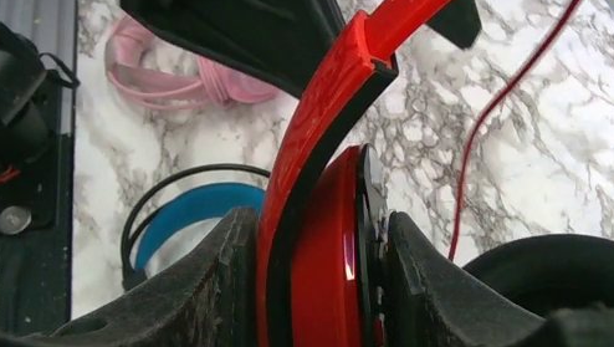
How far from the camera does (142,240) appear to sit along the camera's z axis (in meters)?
0.47

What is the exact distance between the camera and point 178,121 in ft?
1.97

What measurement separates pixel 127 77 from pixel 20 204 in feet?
0.54

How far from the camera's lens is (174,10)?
0.581 ft

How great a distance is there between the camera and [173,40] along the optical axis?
0.18 m

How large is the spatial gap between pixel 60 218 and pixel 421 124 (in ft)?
1.27

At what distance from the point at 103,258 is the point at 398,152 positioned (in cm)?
31.3

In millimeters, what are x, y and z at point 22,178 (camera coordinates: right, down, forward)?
(-281, 4, 555)

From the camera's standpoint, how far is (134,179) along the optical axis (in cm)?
56.2

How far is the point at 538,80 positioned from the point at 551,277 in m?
0.53

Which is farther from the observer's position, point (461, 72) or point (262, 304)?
point (461, 72)

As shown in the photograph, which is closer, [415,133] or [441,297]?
[441,297]

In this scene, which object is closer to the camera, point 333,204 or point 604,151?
point 333,204

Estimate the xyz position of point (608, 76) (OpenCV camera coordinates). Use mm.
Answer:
(380, -122, 648)

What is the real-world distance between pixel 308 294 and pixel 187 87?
0.48m

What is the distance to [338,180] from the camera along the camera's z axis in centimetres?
11.4

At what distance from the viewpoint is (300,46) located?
0.16 meters

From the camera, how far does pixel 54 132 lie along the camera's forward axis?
0.58 m

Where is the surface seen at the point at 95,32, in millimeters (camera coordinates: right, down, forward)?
(-257, -172, 668)

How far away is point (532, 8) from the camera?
71.0cm

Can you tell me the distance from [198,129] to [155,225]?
147mm

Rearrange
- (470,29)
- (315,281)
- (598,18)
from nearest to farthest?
(315,281), (470,29), (598,18)

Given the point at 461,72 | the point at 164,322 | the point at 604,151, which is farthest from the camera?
the point at 461,72
